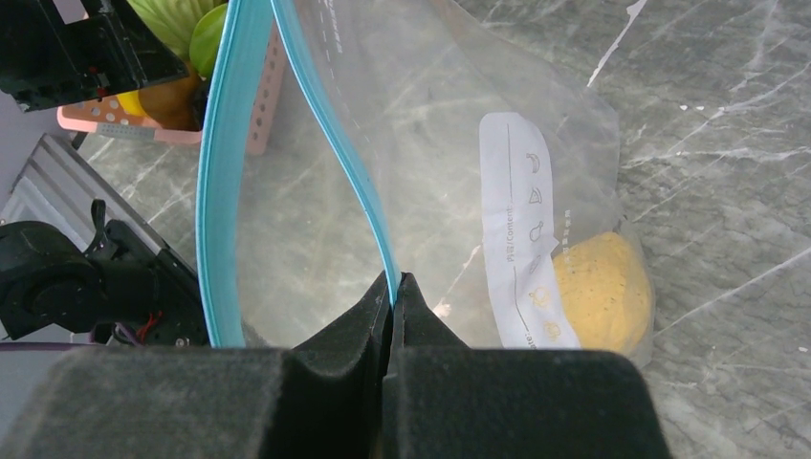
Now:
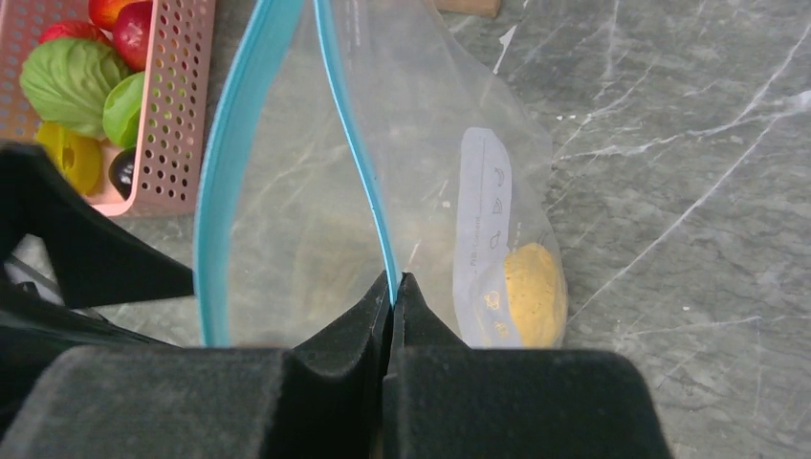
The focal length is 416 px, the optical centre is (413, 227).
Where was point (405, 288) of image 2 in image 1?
on the gripper
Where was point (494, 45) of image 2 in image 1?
[620, 15]
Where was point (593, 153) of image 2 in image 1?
[718, 153]
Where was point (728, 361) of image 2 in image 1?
out of view
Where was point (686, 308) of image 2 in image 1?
[802, 349]
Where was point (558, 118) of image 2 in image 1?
[682, 107]
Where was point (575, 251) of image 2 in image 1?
[674, 261]
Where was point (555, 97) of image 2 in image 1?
[682, 82]
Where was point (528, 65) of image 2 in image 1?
[656, 42]
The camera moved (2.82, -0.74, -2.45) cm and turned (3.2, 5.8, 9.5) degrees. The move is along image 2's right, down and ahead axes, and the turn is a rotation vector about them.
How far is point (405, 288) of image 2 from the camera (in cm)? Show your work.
Match in image 1: it moves with the camera, so can't triangulate
Depth by eye ≈ 12.3 cm
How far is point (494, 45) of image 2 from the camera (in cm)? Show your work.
Match in image 1: (620, 15)
Lens distortion: small
Corrected for the turn = (620, 15) rotated by (-3.2, -5.8, -9.5) degrees = (532, 25)
Disparity in x = 532 - 494 = 38 px
Pixels from centre = 532 - 413 = 119 px
Depth = (focal length * move right - pixels from centre * move ahead) / disparity = (416 * 2.82 - 119 * (-2.45)) / 38 = (1173.12 - (-291.55)) / 38 = 1464.67 / 38 = 38.5 cm
